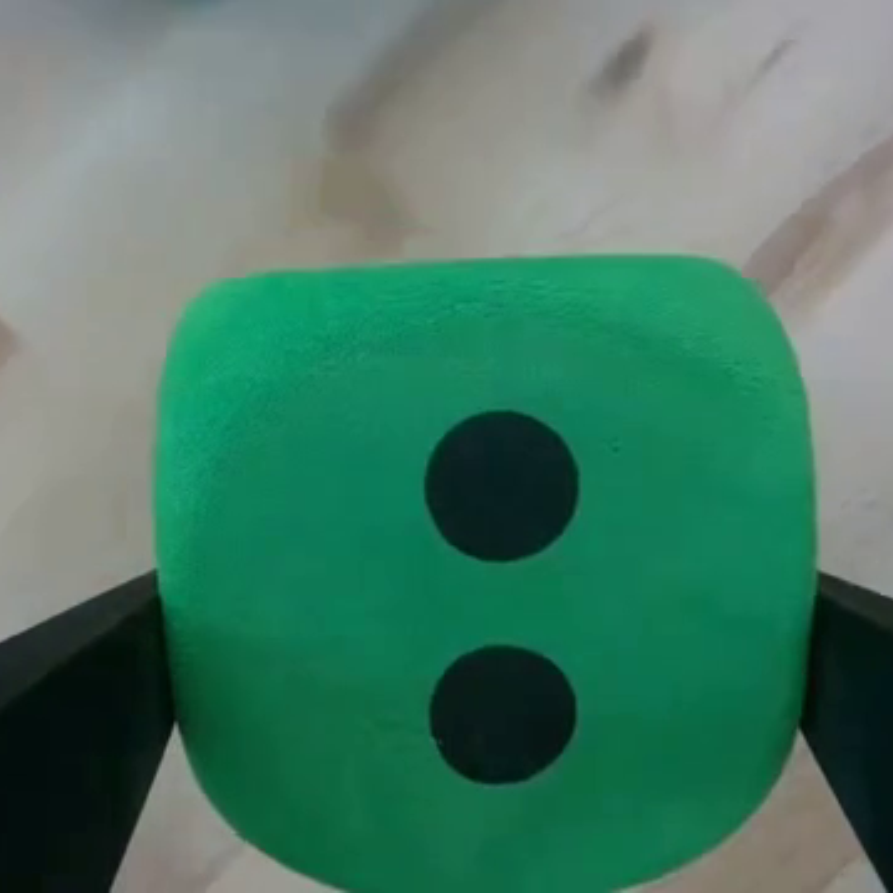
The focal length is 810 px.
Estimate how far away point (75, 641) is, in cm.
8.0
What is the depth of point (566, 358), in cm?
8.6
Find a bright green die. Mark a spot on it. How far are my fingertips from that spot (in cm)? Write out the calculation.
Where the fingertips would meet: at (485, 594), depth ≈ 11.0 cm
Bright green die: at (484, 559), depth ≈ 8.9 cm
Forward = object depth − fingertip depth = 8.9 − 11.0 = -2.1 cm
Right of the fingertips ≈ -0.2 cm
Down from the fingertips ≈ -0.7 cm
Distance = √(forward² + right² + down²) = √((-2.1)² + (-0.2)² + (-0.7)²) = 2.2 cm
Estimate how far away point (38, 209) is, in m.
0.21
